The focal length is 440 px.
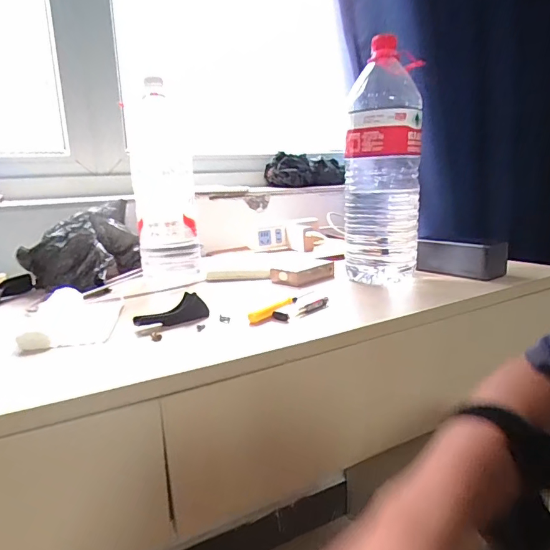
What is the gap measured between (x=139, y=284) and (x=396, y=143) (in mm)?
442

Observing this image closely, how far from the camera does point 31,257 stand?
0.651m

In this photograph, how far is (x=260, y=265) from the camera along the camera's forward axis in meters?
0.871

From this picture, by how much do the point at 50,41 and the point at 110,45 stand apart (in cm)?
11.7

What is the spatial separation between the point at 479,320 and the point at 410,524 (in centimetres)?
38.8

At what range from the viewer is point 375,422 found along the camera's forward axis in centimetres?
48.9

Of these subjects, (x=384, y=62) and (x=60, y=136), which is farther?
(x=60, y=136)

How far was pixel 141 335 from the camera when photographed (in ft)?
1.570

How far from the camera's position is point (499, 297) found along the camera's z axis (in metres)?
0.560

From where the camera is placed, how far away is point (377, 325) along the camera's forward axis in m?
0.470

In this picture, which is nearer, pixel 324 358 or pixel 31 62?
pixel 324 358

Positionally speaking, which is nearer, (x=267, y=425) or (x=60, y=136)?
(x=267, y=425)

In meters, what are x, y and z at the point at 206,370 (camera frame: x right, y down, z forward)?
(-0.059, 0.082, 0.383)

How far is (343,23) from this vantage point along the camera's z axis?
3.364 feet

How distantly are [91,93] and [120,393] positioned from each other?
0.781 metres

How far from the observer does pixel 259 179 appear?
1067 mm

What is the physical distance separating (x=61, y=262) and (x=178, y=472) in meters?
0.377

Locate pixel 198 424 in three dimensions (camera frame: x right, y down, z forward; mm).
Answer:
(-67, 131, 390)

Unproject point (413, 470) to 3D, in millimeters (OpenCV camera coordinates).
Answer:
(78, 111, 251)

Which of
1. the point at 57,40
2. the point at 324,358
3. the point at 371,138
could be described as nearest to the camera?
the point at 324,358

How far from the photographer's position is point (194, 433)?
0.390m

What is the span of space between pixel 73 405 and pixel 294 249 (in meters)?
0.618

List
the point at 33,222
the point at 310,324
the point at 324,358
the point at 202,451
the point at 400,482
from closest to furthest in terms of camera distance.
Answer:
1. the point at 400,482
2. the point at 202,451
3. the point at 324,358
4. the point at 310,324
5. the point at 33,222
